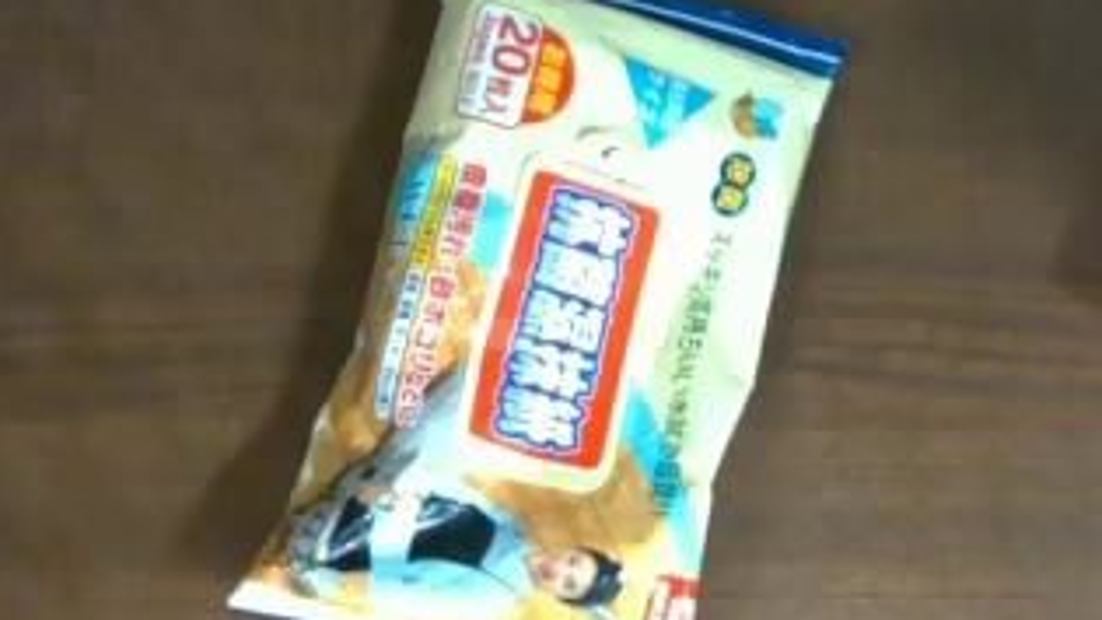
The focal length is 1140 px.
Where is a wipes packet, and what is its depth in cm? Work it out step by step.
Location: (484, 548)
Endpoints: (377, 278), (745, 390)
Size in the image = sqrt((745 - 377)**2 + (390 - 278)**2) = 385 px
Actual size ~ 11.5 cm
Depth = focal length * actual size / size in the image = 1140 * 11.5 / 385 = 34.1 cm
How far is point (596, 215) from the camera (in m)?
0.344
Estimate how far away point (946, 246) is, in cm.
39.4
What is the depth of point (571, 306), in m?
0.339
